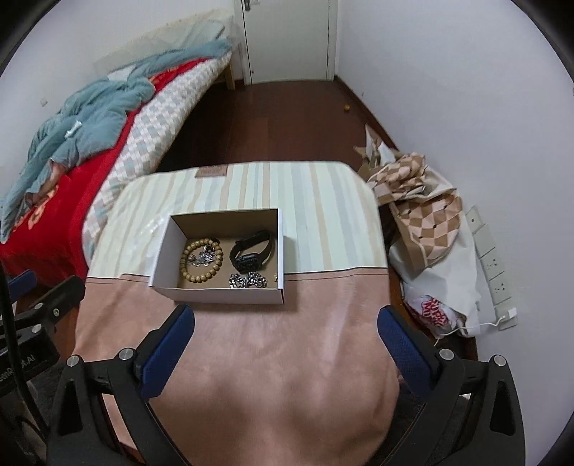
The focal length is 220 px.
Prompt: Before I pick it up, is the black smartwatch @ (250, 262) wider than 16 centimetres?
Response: No.

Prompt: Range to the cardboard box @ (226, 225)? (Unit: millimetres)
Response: 342 millimetres.

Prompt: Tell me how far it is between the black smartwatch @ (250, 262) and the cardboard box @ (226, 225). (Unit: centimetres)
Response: 7.4 centimetres.

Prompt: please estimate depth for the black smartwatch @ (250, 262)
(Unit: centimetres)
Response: 32.2 centimetres.

